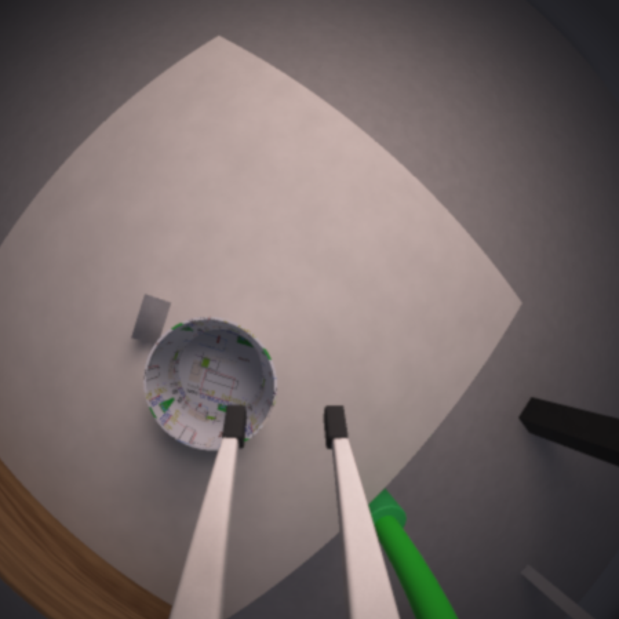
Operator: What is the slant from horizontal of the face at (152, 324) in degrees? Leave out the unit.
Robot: 52
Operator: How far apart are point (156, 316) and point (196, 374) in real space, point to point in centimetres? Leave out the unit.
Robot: 11.1
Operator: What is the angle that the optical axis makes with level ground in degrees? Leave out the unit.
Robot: 80
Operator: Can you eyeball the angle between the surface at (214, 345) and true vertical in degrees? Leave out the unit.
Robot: 90
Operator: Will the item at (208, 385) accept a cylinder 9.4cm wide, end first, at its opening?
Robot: yes
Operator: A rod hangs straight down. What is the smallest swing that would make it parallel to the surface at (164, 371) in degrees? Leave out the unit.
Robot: 6
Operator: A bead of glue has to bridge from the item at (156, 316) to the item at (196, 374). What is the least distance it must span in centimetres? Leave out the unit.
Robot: 4.0
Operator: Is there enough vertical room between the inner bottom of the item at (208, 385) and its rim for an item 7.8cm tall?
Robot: yes
